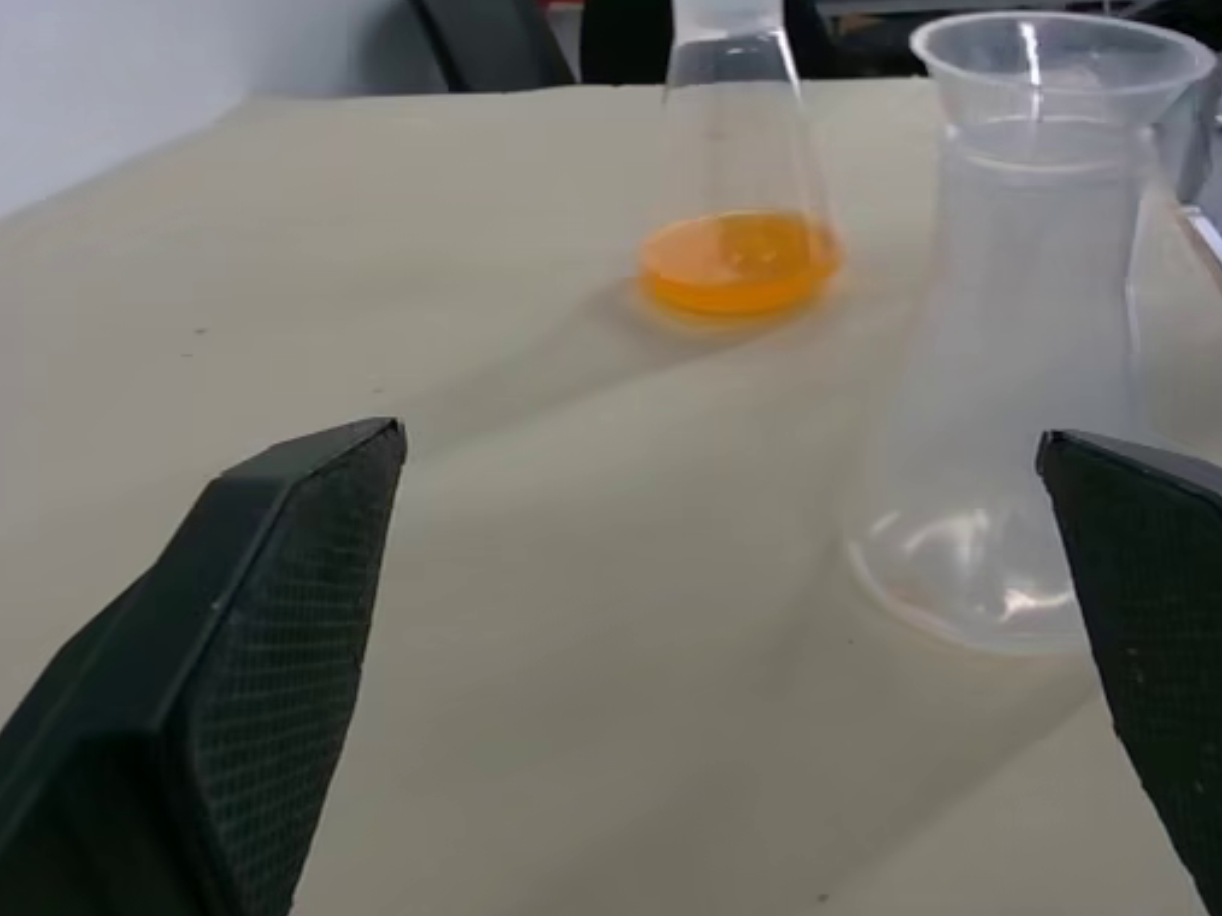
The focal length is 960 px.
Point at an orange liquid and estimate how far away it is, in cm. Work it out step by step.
Position in the image: (738, 261)
Endpoints: (738, 213), (738, 314)
Size in pixels = 314 - 213 = 101 px
True size: about 4.4 cm
Distance = focal length * true size / size in pixels = 960 * 4.4 / 101 = 41.8 cm
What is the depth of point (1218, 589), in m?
0.071
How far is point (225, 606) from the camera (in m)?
0.062
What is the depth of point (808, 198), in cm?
40.2
